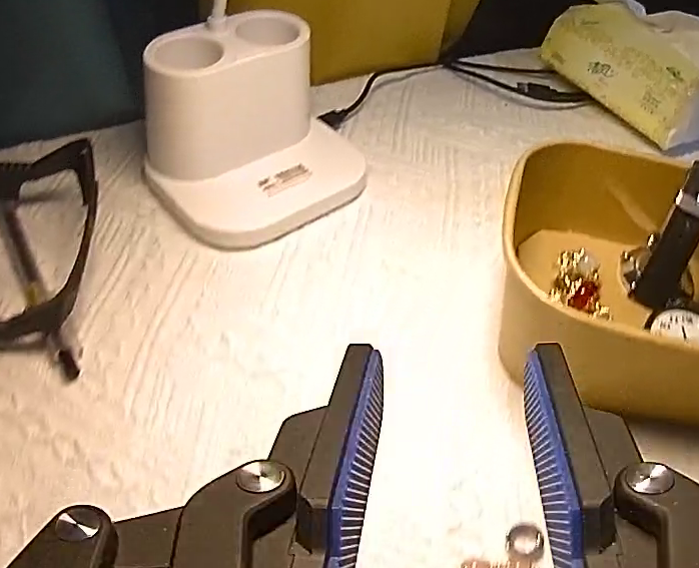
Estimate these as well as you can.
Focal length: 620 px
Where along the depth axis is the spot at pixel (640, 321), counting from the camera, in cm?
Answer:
Roughly 25 cm.
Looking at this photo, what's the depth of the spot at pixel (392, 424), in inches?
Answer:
About 9 in.
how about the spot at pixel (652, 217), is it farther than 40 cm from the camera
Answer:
No.
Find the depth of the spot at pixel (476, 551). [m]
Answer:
Roughly 0.19 m from the viewpoint.
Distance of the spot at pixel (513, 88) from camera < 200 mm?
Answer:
No.
